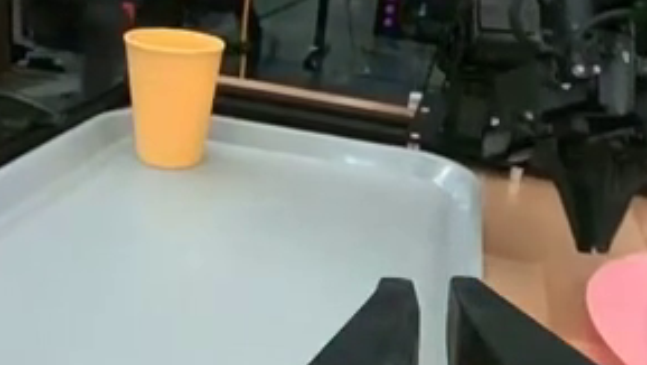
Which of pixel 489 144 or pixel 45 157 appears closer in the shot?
pixel 45 157

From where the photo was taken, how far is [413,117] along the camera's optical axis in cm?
77.7

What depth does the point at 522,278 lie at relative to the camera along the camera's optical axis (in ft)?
1.69

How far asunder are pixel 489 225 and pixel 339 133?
0.709 feet

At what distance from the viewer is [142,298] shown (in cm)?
43.6

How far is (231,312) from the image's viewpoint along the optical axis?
17.06 inches

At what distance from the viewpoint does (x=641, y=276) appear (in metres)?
0.52

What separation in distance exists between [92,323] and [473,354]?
0.36 metres

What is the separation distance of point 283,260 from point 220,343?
10.5 cm

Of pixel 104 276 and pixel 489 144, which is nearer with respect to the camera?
pixel 104 276

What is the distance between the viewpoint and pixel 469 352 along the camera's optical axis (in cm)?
8.7

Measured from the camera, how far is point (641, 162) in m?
0.49

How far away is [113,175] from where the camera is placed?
59.7 centimetres

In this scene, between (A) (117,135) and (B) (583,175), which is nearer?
(B) (583,175)

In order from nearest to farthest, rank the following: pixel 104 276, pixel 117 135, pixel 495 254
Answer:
pixel 104 276 → pixel 495 254 → pixel 117 135

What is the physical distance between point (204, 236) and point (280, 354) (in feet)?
0.48

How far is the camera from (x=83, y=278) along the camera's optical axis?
1.476 ft

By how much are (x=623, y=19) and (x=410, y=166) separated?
0.780ft

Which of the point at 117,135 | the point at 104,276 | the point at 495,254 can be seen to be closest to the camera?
the point at 104,276

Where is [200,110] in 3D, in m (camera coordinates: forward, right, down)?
(0.609, -0.101, -0.059)

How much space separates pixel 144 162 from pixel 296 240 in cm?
17.7

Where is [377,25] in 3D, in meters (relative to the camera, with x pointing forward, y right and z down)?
(3.707, 0.279, -0.801)

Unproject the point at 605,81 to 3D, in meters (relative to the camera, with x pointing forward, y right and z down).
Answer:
(0.468, 0.186, -0.066)
